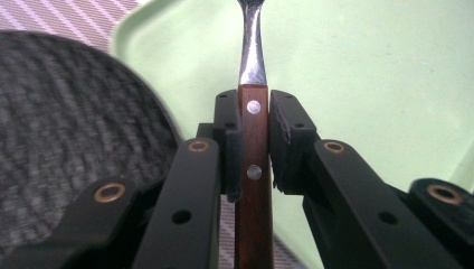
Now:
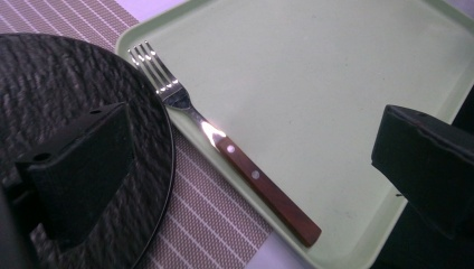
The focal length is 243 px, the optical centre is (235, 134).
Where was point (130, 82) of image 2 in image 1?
[131, 93]
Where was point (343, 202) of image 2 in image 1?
hidden
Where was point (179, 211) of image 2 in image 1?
hidden
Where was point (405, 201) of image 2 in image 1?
hidden
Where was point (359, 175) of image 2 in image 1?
hidden
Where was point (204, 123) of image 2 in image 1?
hidden
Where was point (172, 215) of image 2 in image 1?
hidden
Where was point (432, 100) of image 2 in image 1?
out of view
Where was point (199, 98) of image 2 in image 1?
hidden
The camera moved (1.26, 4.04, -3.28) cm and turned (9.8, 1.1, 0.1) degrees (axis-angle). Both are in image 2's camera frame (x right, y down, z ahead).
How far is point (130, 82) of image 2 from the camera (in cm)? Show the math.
In image 1: (131, 93)
Lens distortion: small
Without the rotation = (131, 93) rotated by (-9.8, -1.1, -0.1) degrees = (127, 135)
Shift in y = 135 - 82 = 53 px
Pixels from centre = 135 - 134 = 1 px
Depth = (focal length × move down - pixels from centre × move ahead) / shift = (243 × 4.04 - 1 × (-3.28)) / 53 = (981.72 - (-3.28)) / 53 = 985 / 53 = 18.6 cm
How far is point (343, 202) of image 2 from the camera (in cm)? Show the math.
In image 1: hidden, so can't triangulate
Estimated depth ≈ 19.0 cm
